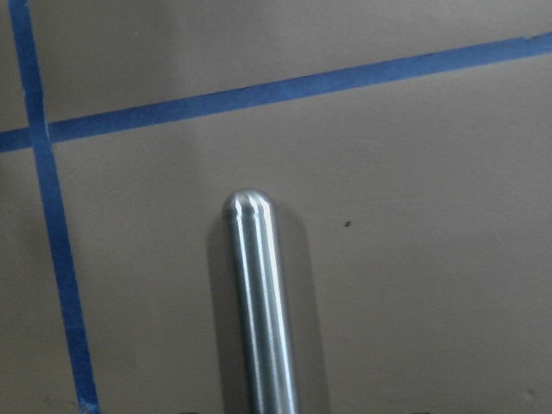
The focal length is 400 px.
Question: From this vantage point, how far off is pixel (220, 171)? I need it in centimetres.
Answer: About 19 cm.

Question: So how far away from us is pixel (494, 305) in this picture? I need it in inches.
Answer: The camera is 7 in from pixel (494, 305).

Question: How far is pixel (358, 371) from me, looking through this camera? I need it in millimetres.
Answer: Somewhere near 187 mm.

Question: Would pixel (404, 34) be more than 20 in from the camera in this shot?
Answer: no

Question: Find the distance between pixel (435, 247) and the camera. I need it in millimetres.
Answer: 186 mm or so.

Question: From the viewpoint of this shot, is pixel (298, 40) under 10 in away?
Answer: yes

